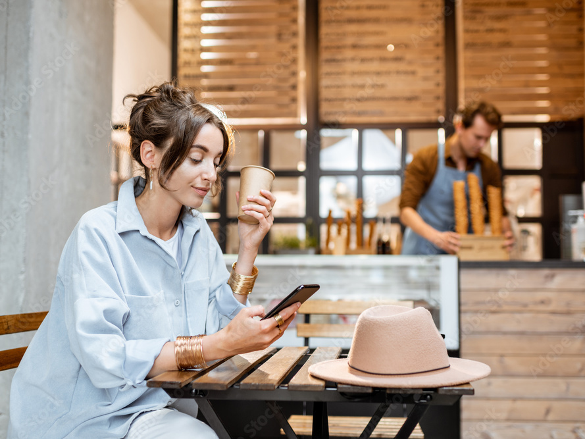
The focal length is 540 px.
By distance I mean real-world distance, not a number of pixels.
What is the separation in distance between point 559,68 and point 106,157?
3736 mm

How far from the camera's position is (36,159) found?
2.21 m

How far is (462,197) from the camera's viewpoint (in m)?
2.75

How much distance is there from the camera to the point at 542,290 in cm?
258

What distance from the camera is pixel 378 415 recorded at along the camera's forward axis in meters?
1.14

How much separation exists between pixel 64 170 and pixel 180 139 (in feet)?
4.24

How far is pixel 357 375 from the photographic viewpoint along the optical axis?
3.52ft

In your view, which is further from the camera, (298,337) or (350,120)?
(350,120)

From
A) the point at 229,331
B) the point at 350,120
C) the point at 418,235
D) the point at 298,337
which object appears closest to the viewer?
the point at 229,331

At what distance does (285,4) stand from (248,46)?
492 millimetres

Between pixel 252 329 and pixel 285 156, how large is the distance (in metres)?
3.76

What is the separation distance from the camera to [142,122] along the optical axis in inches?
54.9

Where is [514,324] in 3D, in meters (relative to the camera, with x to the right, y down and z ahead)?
(1.07, 0.50, 2.56)

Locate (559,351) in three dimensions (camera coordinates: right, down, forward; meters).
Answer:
(1.28, 0.63, 2.55)

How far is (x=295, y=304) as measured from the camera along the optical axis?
1.21m

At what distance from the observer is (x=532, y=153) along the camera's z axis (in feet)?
15.1

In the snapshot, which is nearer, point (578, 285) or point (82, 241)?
point (82, 241)

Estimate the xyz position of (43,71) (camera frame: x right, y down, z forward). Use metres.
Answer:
(-1.05, -0.62, 2.26)

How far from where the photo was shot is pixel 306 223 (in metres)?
4.58

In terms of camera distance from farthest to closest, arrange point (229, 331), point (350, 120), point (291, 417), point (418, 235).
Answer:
point (350, 120) → point (418, 235) → point (291, 417) → point (229, 331)

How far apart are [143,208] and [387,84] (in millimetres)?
3536

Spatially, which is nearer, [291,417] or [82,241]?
[82,241]

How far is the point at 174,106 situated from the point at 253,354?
0.68 m
